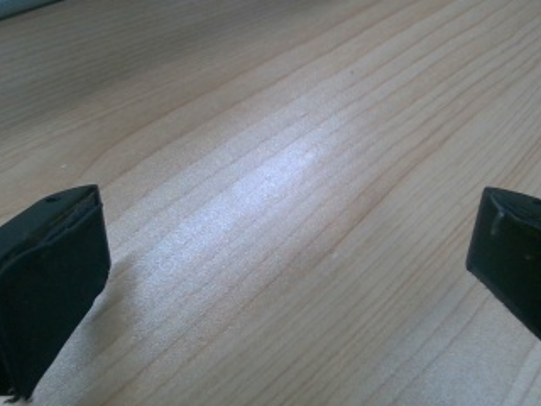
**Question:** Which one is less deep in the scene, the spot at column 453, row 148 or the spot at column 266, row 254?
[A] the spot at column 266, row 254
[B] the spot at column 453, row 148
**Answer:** A

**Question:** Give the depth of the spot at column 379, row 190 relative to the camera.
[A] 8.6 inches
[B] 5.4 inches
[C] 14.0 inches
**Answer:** B

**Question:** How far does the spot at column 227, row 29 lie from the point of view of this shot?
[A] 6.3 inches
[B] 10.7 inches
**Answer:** A

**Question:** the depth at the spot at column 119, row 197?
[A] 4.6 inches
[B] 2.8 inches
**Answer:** A

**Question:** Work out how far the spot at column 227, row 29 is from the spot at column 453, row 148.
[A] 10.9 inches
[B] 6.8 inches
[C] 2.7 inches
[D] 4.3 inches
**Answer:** D

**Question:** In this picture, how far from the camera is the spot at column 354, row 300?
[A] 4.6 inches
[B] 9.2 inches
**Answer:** A

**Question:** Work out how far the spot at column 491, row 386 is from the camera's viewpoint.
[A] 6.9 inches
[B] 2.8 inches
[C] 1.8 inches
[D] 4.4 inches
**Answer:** D

